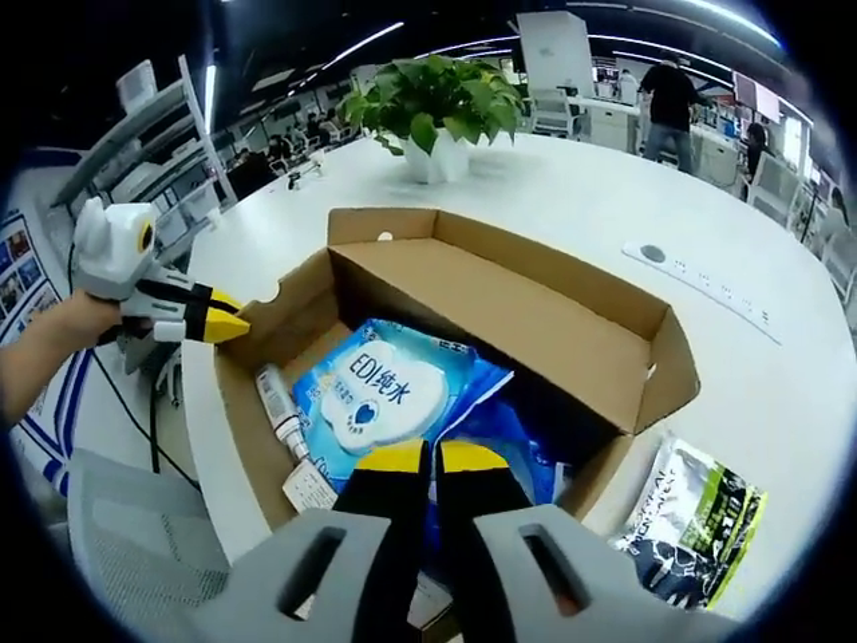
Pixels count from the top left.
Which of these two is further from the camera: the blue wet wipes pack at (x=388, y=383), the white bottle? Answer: the white bottle
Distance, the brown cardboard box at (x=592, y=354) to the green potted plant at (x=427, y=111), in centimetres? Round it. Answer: 48 centimeters
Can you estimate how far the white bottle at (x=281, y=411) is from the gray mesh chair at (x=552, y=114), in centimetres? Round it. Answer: 339 centimeters
